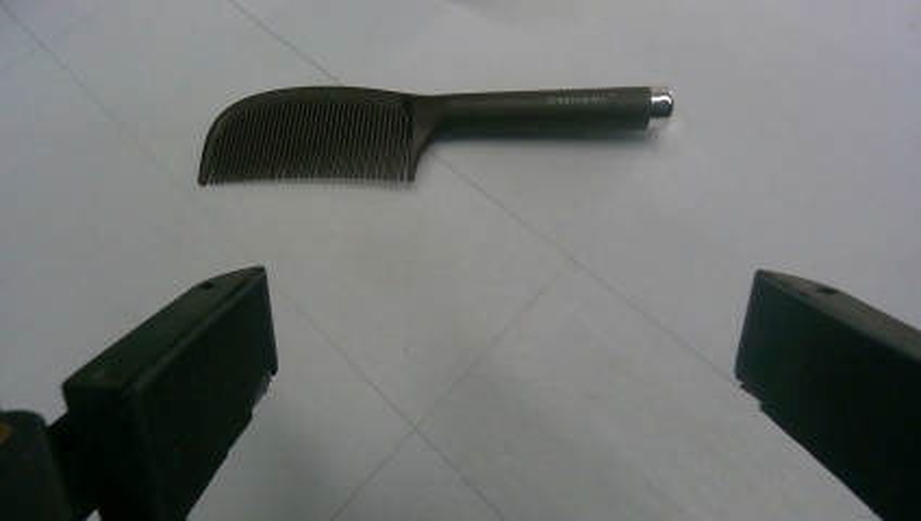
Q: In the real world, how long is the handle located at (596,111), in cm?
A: Roughly 10.4 cm.
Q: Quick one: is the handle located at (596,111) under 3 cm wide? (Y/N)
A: Y
